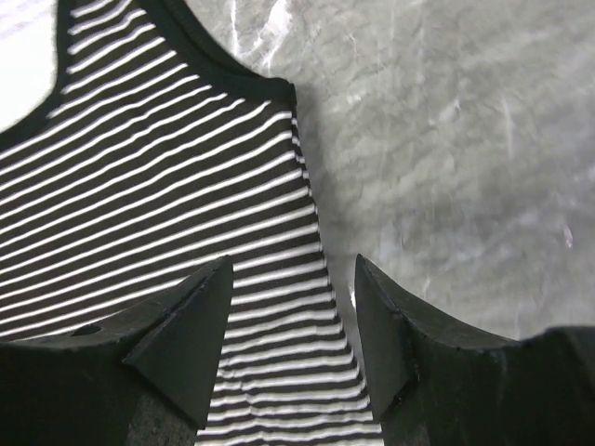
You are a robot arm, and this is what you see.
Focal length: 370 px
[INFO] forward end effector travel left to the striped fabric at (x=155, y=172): 89mm
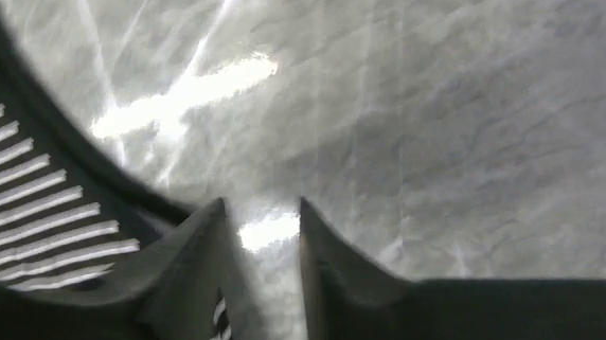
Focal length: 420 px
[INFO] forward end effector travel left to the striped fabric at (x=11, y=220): 27mm
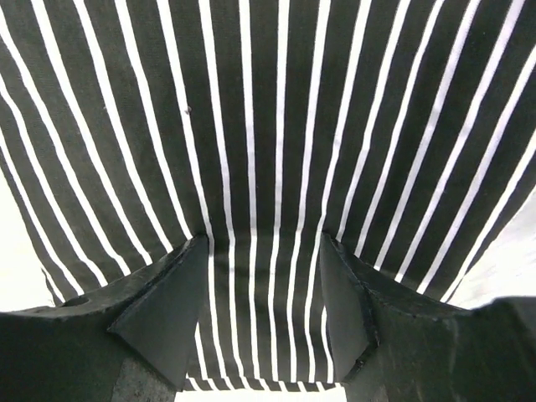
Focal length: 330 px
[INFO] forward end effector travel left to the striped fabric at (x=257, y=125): 15mm
